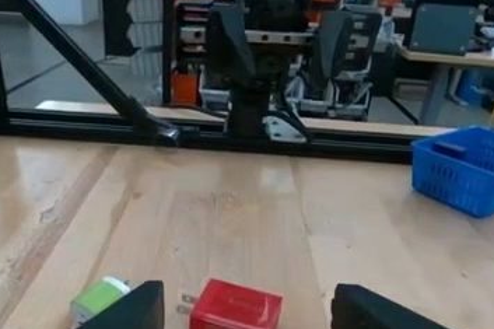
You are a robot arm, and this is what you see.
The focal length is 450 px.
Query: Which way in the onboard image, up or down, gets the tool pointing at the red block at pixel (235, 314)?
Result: down
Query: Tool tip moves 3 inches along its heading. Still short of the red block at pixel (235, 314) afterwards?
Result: yep
